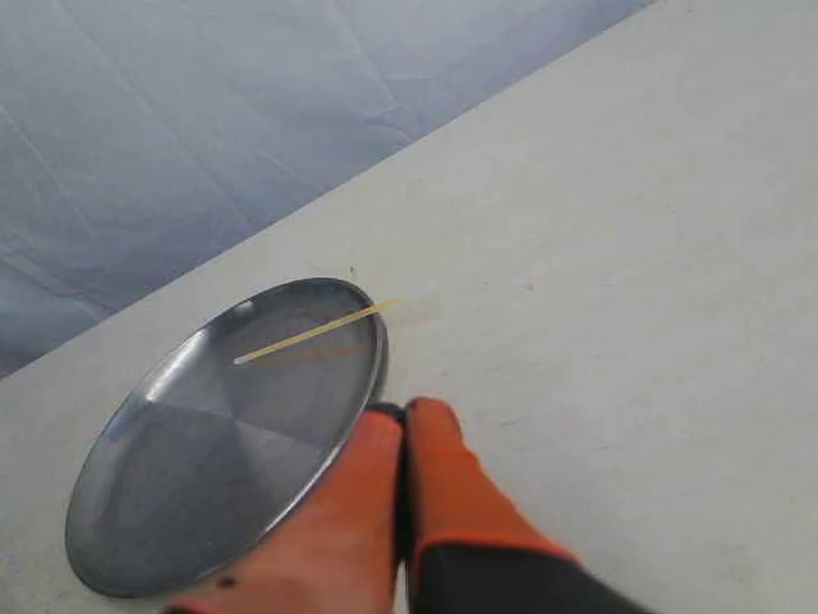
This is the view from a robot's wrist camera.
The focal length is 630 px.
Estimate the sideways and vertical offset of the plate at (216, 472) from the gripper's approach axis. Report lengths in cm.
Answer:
12.4cm to the left; 19.7cm down
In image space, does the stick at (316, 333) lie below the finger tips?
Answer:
no
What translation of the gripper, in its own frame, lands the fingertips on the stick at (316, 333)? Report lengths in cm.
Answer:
6.6cm to the left; 13.7cm down; 34.2cm forward
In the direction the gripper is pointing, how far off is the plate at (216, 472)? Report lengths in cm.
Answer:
25.3cm
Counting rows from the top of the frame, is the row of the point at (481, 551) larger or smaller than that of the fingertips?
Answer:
larger
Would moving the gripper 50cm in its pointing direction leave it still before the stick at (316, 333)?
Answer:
no
